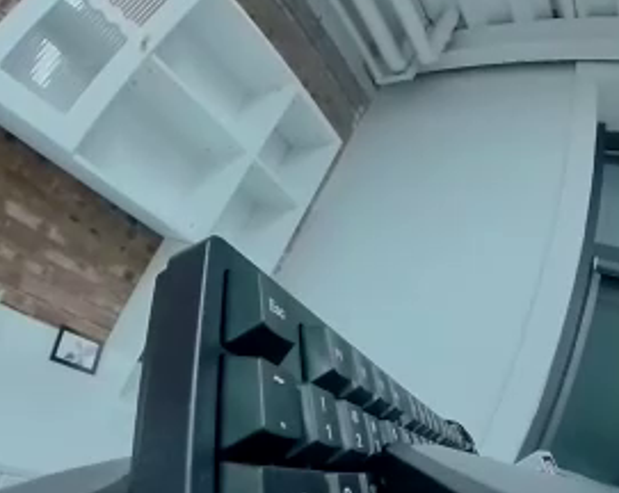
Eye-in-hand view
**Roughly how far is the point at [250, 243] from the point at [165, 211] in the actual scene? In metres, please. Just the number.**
0.330

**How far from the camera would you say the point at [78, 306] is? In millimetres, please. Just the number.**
977

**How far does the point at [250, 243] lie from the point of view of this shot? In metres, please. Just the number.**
1.264

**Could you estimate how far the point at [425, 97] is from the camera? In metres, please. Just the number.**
1.711

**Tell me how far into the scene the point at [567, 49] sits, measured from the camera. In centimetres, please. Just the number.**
123.2

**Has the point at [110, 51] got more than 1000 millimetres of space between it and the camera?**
No

